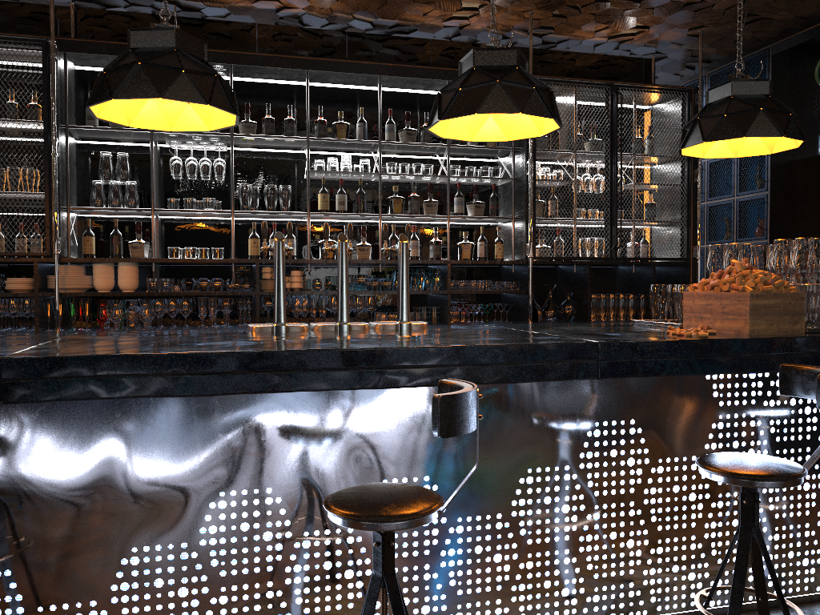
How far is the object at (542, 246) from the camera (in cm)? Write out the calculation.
Edge pixels: (540, 229), (540, 258)
True size ≈ 25.0 cm
Apparent size = 258 − 229 = 29 px
Focal length ≈ 710 px
Distance = focal length × true size ÷ apparent size = 710 × 25.0 ÷ 29 = 612.1 cm
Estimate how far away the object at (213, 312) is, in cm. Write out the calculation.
Edge pixels: (213, 297), (213, 326)
True size ≈ 21.8 cm
Apparent size = 326 − 297 = 29 px
Distance = focal length × true size ÷ apparent size = 710 × 21.8 ÷ 29 = 533.7 cm
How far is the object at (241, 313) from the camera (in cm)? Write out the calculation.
Edge pixels: (241, 297), (244, 325)
True size ≈ 20.9 cm
Apparent size = √((244 − 241)² + (325 − 297)²) = 28 px
Distance = focal length × true size ÷ apparent size = 710 × 20.9 ÷ 28 = 530.0 cm
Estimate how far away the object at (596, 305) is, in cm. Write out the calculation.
Edge pixels: (596, 294), (596, 320)
True size ≈ 22.9 cm
Apparent size = 320 − 294 = 26 px
Distance = focal length × true size ÷ apparent size = 710 × 22.9 ÷ 26 = 625.3 cm
